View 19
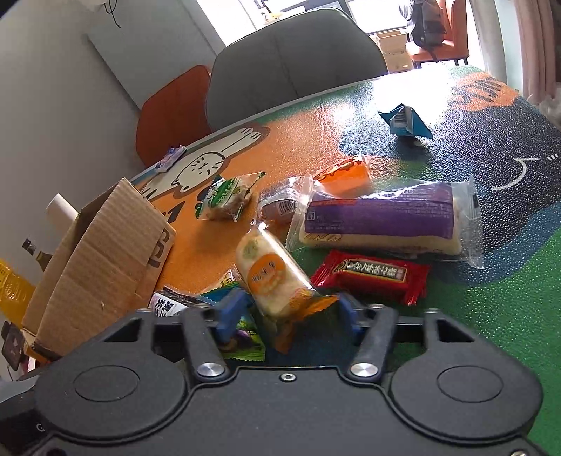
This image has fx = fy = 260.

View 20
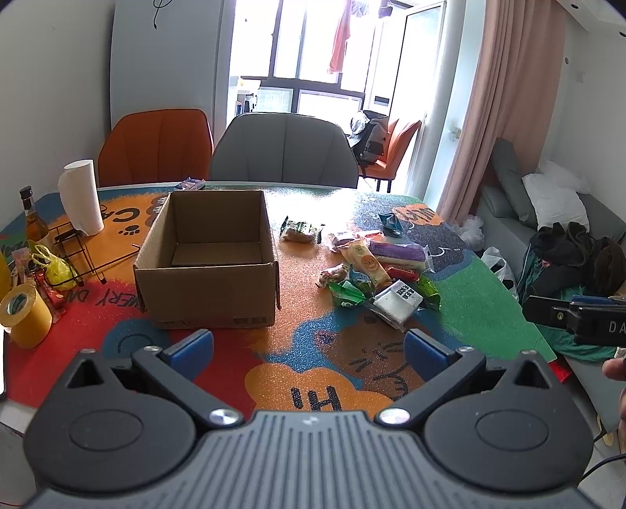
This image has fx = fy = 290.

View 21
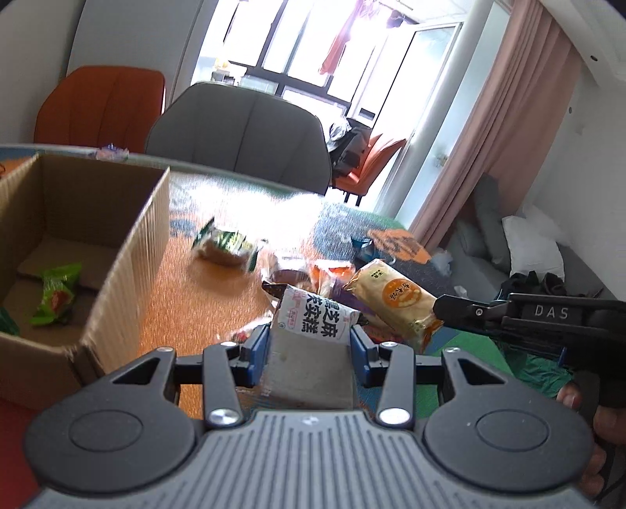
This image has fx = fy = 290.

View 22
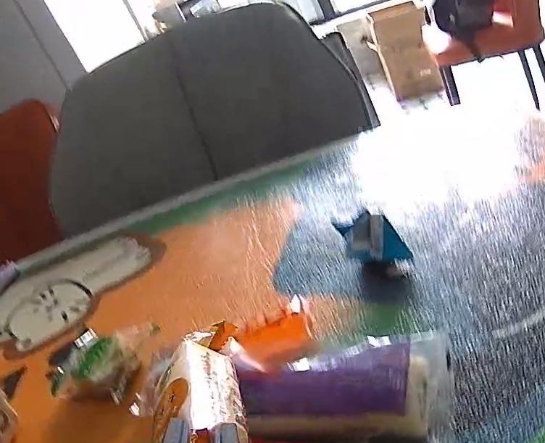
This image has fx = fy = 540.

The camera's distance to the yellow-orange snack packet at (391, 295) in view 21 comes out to 8in.
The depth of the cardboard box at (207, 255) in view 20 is 17in.
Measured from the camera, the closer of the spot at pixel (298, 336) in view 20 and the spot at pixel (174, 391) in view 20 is the spot at pixel (174, 391) in view 20.
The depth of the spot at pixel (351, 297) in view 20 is 15in.
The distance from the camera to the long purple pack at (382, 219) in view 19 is 6in.
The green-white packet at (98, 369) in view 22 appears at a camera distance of 13in.
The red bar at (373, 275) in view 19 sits 6in from the camera.
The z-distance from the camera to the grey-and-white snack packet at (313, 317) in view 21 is 5in.
